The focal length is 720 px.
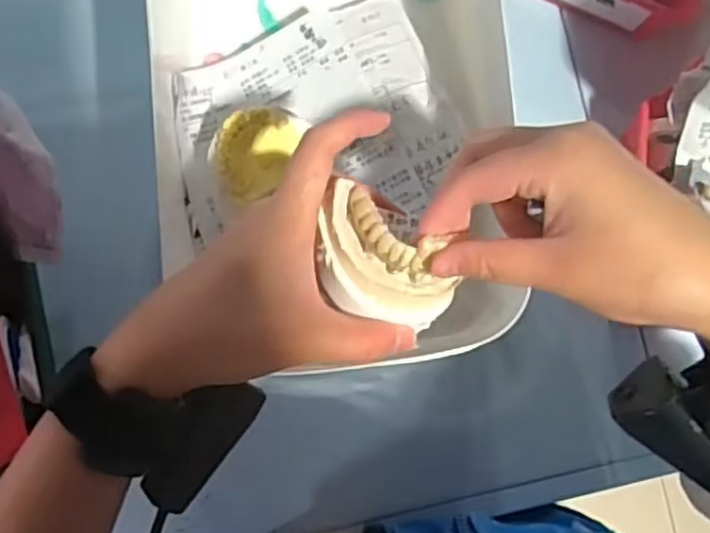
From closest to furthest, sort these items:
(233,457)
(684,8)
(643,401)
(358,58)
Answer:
(643,401) → (358,58) → (233,457) → (684,8)

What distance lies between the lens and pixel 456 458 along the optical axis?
0.560 metres

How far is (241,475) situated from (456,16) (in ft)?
1.203

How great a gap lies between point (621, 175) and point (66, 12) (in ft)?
1.564

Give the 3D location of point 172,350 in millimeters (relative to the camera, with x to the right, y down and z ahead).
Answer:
(-76, 35, 297)

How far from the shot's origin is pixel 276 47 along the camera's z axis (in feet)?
1.620

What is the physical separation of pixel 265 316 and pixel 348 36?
259 mm

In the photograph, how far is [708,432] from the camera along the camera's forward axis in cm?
30.2

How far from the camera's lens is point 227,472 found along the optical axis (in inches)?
21.06

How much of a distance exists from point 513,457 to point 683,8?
0.391 metres

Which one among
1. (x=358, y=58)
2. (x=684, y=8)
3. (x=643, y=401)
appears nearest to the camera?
(x=643, y=401)

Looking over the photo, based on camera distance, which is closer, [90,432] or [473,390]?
[90,432]

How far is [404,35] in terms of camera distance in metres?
0.498

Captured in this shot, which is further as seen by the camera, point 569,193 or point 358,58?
point 358,58

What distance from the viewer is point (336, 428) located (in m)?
0.552

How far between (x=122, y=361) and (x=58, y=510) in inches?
2.53

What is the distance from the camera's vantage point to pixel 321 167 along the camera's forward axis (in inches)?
12.81

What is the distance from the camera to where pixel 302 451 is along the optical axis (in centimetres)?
54.8

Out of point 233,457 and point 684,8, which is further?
point 684,8

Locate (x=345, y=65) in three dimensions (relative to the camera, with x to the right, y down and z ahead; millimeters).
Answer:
(-6, -134, 487)

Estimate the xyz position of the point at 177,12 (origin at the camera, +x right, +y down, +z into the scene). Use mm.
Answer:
(-115, -165, 477)

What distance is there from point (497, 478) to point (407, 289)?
29.9cm

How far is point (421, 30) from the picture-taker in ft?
1.784
